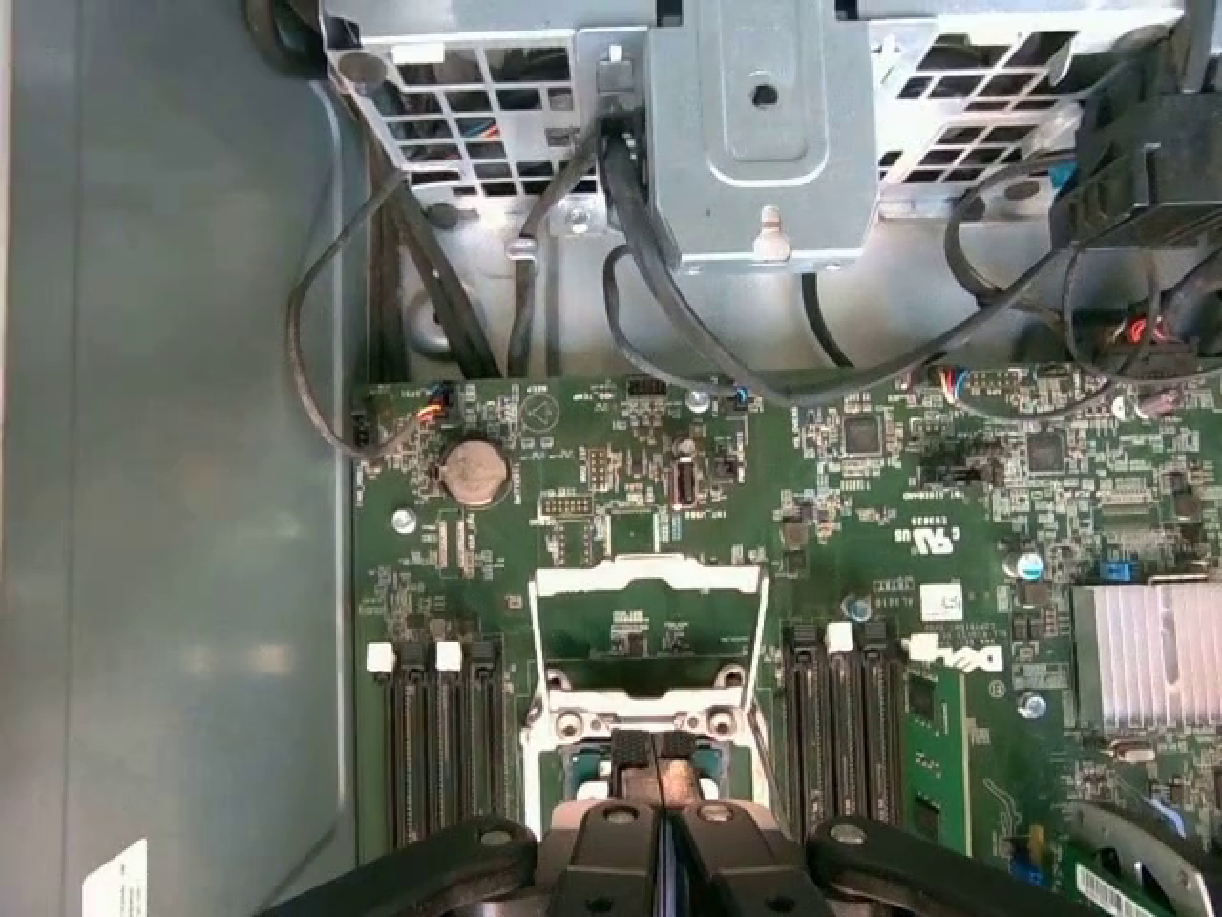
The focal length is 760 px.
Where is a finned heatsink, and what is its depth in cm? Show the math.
Pixel: (1146, 652)
Opposite edges: (1146, 585), (1152, 728)
Size in the image = sqrt((1152 - 1146)^2 + (728 - 585)^2) = 143 px
True size ≈ 4.3 cm
Distance = focal length * true size / size in the image = 760 * 4.3 / 143 = 22.9 cm
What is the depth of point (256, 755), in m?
0.179
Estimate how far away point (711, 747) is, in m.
0.230
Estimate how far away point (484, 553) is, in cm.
24.0
